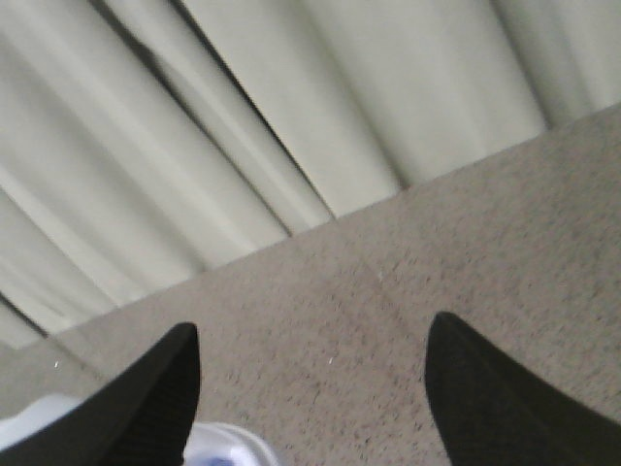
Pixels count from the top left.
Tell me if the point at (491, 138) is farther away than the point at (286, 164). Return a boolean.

False

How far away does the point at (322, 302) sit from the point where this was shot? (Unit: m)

0.509

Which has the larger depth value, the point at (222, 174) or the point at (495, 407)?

point at (222, 174)

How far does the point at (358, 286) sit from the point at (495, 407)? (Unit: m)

0.417

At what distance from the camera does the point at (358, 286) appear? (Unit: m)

0.493

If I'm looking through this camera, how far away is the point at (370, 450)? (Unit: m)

0.340

